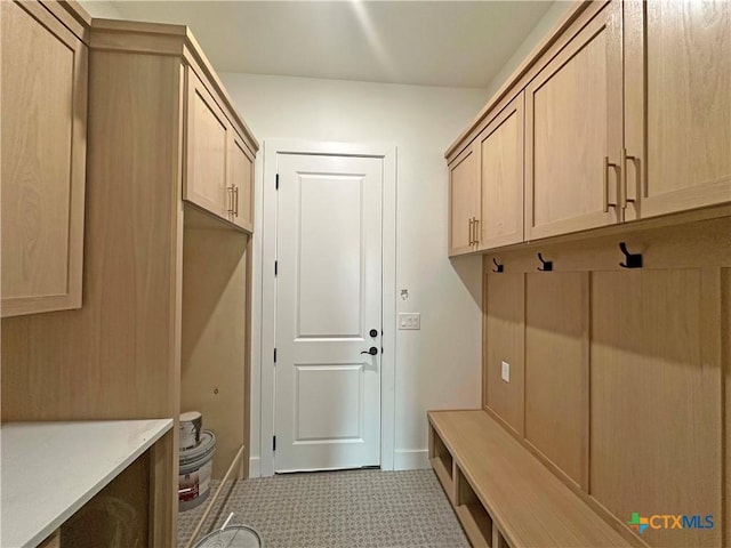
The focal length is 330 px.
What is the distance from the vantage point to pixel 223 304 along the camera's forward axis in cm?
232

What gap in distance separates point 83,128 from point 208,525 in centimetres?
210

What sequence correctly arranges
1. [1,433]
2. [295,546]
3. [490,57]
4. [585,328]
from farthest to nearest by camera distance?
[490,57], [295,546], [585,328], [1,433]

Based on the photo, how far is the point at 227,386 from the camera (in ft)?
7.62

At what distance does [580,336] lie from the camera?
60.1 inches

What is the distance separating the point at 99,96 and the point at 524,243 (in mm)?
1843

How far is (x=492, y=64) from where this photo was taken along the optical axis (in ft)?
7.55

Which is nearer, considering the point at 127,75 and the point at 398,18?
the point at 127,75

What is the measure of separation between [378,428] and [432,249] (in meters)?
1.41

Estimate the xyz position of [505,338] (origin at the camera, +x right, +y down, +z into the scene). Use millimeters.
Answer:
(942, 434, 2242)

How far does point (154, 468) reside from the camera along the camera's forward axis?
123 cm

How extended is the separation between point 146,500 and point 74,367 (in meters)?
0.56

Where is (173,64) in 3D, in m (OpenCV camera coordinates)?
(-0.72, -0.79, 1.25)

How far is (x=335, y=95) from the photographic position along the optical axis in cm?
249

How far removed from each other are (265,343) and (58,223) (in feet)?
4.88

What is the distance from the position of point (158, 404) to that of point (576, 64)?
6.41ft

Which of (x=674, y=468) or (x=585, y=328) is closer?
(x=674, y=468)

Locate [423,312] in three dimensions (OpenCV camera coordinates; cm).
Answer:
(44, 29, 254)

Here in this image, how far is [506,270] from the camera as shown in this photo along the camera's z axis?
222 centimetres

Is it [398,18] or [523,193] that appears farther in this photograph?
[398,18]

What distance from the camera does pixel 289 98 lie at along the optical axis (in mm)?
2467

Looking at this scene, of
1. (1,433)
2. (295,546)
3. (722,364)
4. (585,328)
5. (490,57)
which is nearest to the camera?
(722,364)

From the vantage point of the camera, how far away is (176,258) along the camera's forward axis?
1267mm
